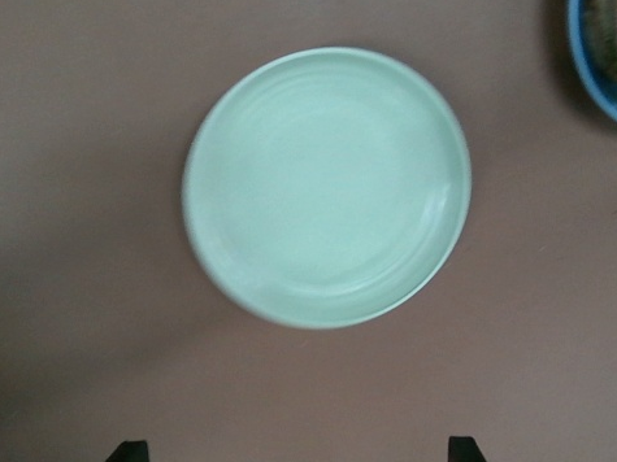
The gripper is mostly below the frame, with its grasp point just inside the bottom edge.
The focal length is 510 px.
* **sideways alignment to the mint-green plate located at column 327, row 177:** 0.2in right.
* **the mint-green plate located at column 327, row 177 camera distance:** 14.3in.
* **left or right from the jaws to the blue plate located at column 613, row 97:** Right.
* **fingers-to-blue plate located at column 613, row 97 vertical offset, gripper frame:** 6.4in up.
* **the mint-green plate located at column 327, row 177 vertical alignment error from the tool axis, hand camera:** 4.1in up.
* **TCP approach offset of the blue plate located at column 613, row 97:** 8.5in.
